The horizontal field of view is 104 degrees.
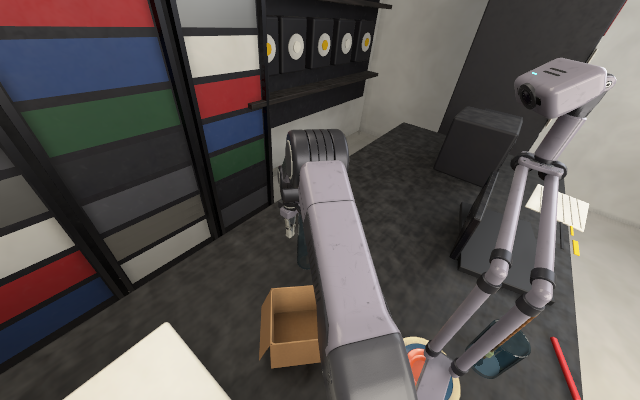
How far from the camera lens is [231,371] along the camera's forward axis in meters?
0.566

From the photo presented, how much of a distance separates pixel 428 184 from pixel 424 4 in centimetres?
266.2

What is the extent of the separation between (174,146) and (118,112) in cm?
29.3

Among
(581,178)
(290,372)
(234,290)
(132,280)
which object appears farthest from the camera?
(581,178)

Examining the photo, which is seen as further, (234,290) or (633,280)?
(633,280)

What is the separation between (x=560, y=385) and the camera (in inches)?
23.50

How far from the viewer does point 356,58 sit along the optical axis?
2422mm

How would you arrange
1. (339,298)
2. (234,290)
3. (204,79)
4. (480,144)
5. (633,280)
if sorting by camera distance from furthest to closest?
(633,280), (204,79), (480,144), (234,290), (339,298)

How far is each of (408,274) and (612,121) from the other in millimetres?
3024

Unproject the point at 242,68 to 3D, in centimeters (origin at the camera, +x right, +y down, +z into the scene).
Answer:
(-46.2, -78.4, 148.5)

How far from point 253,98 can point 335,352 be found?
1694mm

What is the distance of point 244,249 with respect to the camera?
84.4cm

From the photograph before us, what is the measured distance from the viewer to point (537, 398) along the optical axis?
22.53 inches

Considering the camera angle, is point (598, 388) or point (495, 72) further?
point (495, 72)

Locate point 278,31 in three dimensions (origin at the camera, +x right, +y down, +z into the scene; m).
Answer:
(-0.272, -1.103, 1.630)

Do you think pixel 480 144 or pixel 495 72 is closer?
pixel 480 144

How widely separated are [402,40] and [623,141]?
7.959 ft

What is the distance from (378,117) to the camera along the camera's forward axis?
3705 mm

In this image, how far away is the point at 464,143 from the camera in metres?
1.232

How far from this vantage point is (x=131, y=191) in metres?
1.285

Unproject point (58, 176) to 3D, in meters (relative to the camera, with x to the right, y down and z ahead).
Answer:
(-1.052, -0.095, 1.002)

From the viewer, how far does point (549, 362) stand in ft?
2.087

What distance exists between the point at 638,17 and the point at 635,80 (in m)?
0.485
